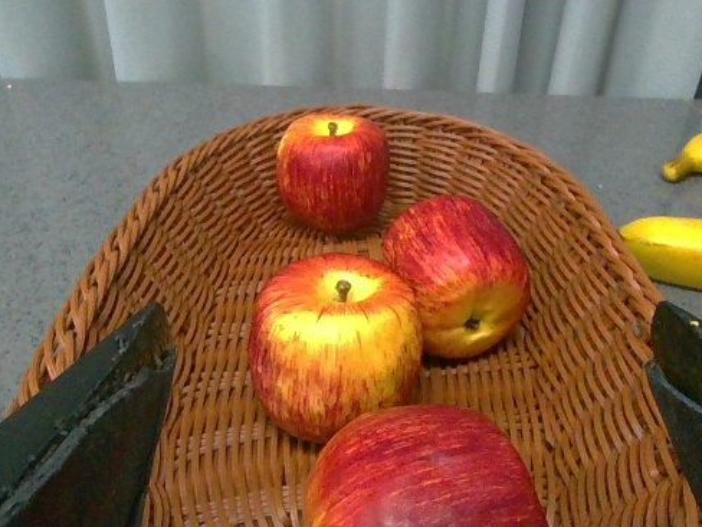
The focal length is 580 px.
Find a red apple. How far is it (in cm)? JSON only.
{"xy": [425, 465], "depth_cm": 15.5}
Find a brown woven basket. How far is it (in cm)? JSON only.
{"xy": [207, 232], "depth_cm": 33.0}
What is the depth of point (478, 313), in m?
0.256
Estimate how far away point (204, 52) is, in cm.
65.6
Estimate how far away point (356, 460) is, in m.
0.161
